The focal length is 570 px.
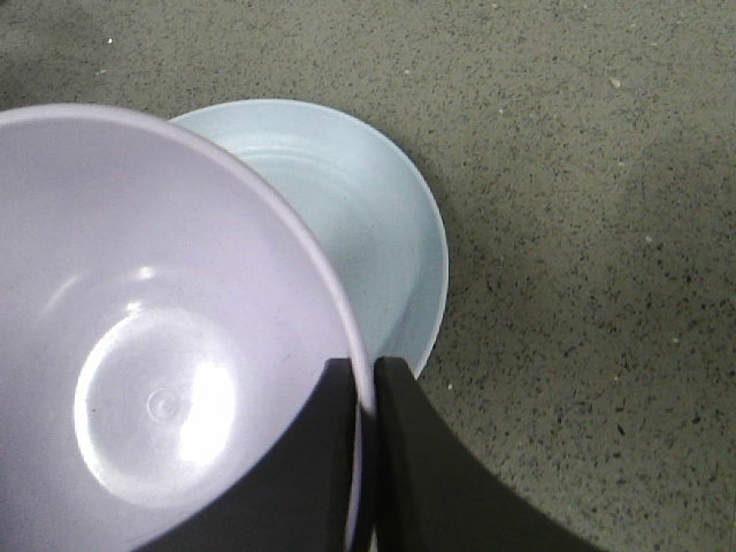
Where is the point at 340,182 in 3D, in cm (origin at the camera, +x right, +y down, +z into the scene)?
(-1.6, -4.3, 31.7)

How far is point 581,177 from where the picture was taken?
1.022ft

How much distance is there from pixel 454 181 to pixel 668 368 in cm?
14.2

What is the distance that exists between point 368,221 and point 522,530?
247mm

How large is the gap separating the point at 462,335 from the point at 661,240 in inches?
4.38

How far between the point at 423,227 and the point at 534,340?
76mm

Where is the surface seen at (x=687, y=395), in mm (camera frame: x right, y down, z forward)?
(137, 59, 248)

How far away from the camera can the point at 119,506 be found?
152mm

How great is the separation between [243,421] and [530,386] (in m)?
0.15

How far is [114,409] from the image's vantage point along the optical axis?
0.16m

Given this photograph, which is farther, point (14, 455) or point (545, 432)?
point (545, 432)

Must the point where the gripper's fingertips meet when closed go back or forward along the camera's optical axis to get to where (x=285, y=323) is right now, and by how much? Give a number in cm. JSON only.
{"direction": "forward", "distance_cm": 2.6}

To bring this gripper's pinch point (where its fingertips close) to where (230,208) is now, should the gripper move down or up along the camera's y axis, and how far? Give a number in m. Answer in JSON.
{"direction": "up", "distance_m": 0.042}

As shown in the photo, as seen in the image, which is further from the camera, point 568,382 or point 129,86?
point 129,86

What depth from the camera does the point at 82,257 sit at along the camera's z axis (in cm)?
15.4

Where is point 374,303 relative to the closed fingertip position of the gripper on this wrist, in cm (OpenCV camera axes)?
(0.2, -0.8, 16.0)

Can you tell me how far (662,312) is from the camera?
268 millimetres

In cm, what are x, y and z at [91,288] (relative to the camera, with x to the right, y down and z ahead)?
(-7.7, 0.8, 15.8)

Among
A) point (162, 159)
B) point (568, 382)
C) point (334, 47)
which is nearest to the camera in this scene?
point (162, 159)

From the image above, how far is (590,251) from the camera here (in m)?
0.29

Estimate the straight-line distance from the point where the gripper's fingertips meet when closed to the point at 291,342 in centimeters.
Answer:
3.4

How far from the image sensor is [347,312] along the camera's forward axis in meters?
0.11

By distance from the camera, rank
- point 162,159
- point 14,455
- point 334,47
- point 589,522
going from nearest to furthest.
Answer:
point 162,159 → point 14,455 → point 589,522 → point 334,47

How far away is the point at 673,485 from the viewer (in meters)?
0.23

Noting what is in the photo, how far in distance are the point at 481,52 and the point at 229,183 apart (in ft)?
0.95

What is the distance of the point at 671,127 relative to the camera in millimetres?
320

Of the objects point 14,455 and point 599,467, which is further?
point 599,467
